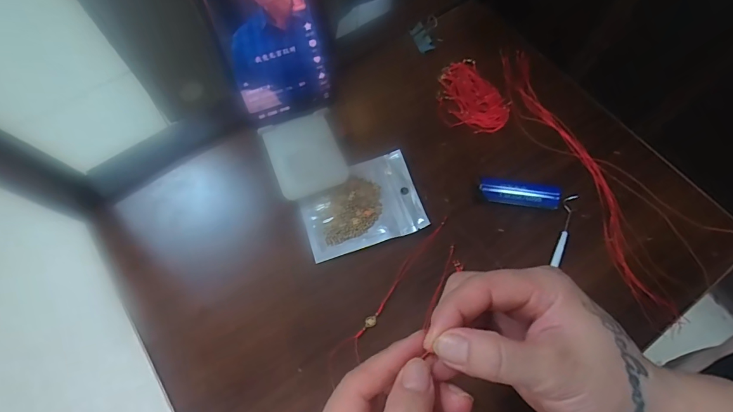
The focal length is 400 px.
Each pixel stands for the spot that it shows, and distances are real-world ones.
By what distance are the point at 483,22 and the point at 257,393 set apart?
1.445 ft

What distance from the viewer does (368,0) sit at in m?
0.74

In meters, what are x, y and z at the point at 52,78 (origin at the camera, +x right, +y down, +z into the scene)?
(-0.507, -0.207, 0.654)

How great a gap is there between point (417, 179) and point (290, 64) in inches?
6.09

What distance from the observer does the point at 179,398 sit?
0.31 m

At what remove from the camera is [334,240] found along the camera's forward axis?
14.27 inches

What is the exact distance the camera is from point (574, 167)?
38.8 centimetres

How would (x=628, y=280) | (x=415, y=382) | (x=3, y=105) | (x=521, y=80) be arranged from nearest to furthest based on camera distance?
(x=415, y=382), (x=628, y=280), (x=521, y=80), (x=3, y=105)

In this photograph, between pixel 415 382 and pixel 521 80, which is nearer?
pixel 415 382

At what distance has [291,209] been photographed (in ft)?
1.23

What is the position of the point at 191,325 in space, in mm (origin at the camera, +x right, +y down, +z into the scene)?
(-144, 99, 334)

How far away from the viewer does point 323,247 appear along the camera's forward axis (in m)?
0.36

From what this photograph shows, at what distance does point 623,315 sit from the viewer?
0.33m

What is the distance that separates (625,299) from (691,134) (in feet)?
1.36

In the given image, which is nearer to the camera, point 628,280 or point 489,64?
point 628,280

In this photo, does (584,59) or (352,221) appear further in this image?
(584,59)

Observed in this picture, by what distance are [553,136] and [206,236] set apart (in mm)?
347

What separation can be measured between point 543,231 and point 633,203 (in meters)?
0.09

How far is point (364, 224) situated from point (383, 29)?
0.27 m

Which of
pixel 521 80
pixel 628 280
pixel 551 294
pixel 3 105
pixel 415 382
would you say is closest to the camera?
pixel 415 382

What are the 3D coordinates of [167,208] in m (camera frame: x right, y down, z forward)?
(-0.186, 0.003, 0.379)

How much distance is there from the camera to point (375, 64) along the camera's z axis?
46.7 centimetres

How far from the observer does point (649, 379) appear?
0.20 meters
